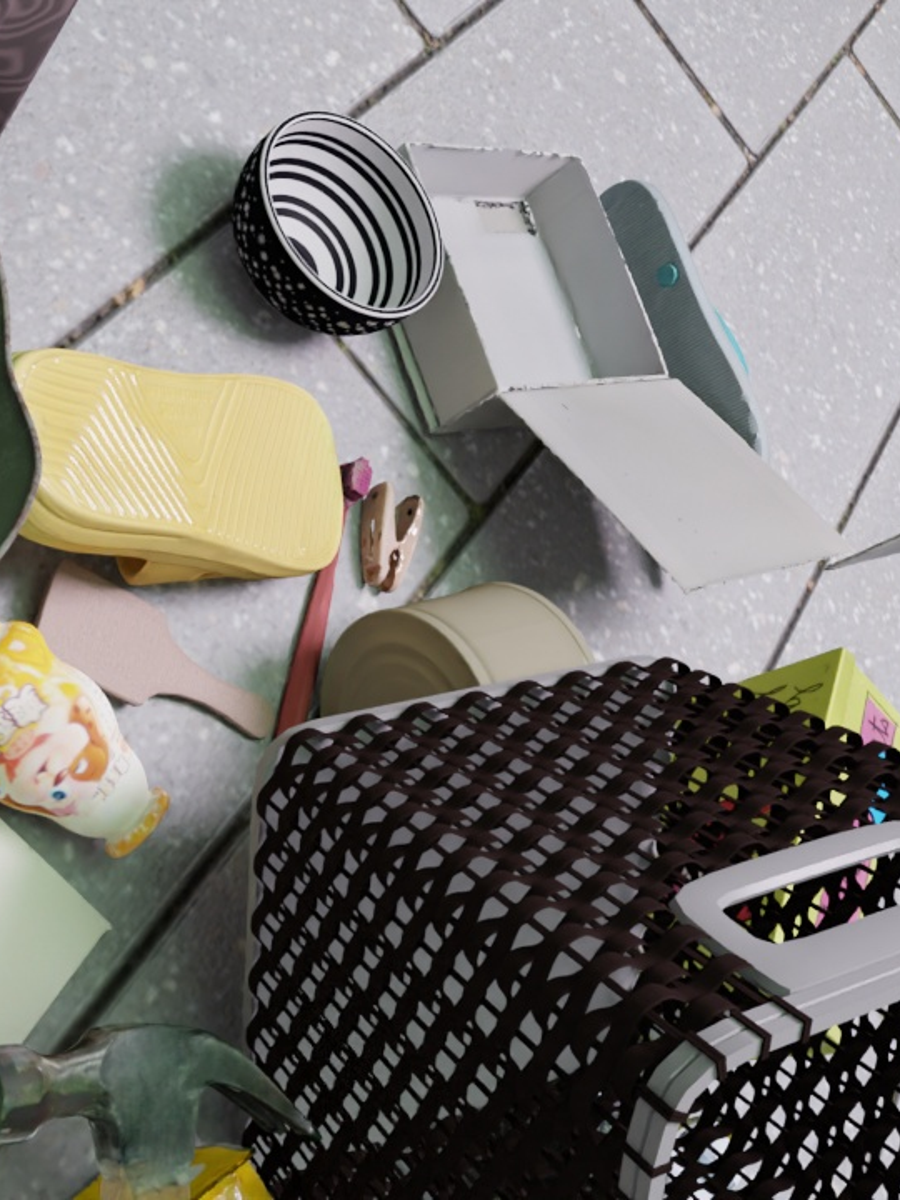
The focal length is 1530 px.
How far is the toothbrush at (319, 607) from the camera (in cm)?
77.8
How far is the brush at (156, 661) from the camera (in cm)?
71.1
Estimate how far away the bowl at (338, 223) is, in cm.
82.3
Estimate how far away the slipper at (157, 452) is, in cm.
69.8
